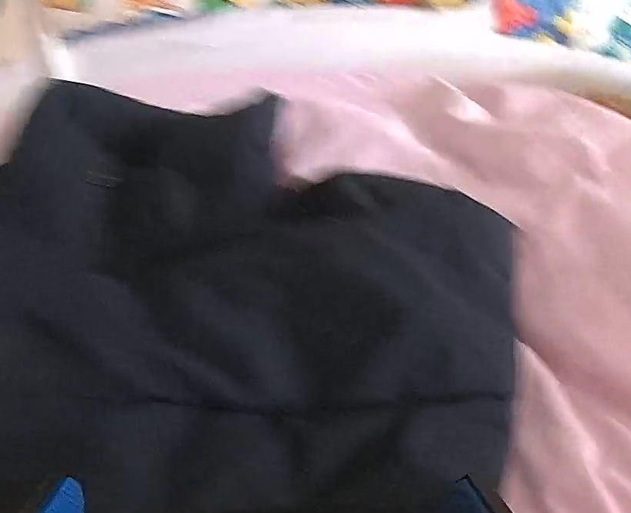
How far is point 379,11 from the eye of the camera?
527 millimetres

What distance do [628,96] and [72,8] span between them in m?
0.750

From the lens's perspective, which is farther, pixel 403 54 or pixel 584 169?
pixel 403 54

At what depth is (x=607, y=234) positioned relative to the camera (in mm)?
277

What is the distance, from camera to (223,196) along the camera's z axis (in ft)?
1.137

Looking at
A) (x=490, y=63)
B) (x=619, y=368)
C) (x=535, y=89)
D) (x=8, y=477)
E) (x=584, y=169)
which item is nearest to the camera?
(x=8, y=477)

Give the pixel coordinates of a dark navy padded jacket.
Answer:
(182, 350)

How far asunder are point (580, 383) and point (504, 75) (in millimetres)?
456

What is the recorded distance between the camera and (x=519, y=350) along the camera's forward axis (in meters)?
0.238

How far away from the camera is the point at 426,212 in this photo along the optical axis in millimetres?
281

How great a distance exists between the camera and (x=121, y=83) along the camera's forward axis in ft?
1.952

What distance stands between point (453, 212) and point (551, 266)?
0.237 feet

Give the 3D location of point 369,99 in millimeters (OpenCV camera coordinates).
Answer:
(59, -168, 487)

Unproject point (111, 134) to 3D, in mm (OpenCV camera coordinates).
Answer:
(-167, -109, 367)

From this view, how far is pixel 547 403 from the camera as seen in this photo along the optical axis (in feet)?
0.708

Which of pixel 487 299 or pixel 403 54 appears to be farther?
pixel 403 54

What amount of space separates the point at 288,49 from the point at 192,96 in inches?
5.76

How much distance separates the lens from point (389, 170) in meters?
0.395
